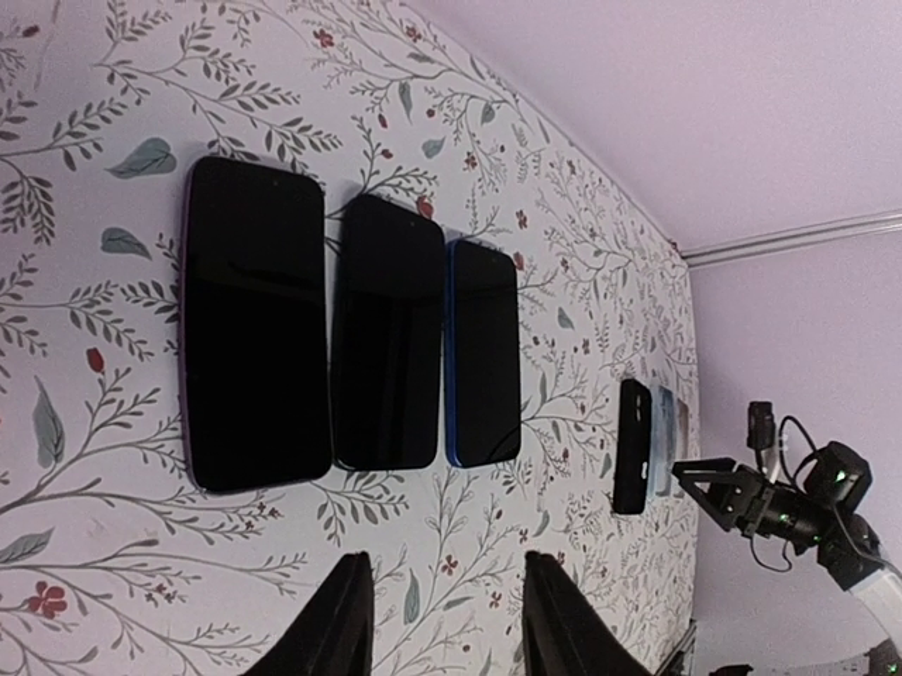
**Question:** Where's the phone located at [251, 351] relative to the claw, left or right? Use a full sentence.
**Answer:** Aligning the TCP with the phone located at [251, 351] requires a shift to the left.

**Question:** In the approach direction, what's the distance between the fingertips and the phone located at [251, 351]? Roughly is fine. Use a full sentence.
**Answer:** The gripper's remaining advance to be level with the phone located at [251, 351] is 11 cm.

